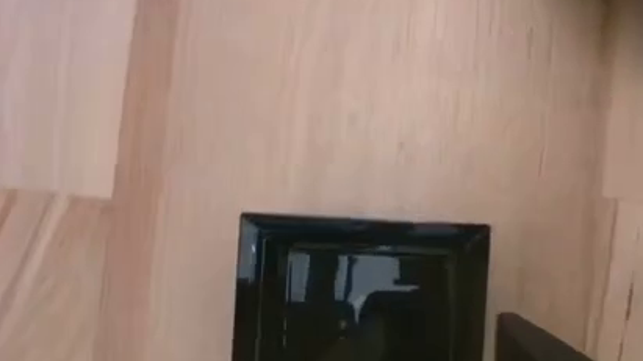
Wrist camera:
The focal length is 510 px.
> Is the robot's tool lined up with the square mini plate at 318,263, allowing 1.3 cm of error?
No
